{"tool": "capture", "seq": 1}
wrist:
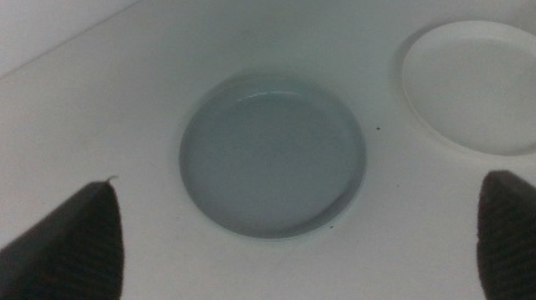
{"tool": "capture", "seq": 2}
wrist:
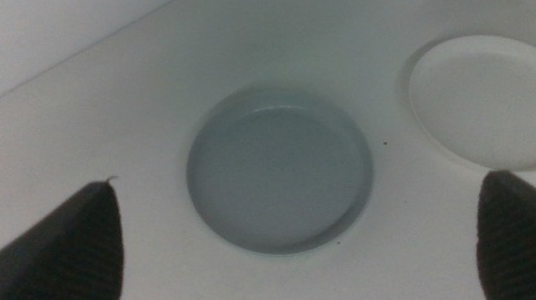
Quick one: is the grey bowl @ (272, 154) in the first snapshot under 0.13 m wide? no
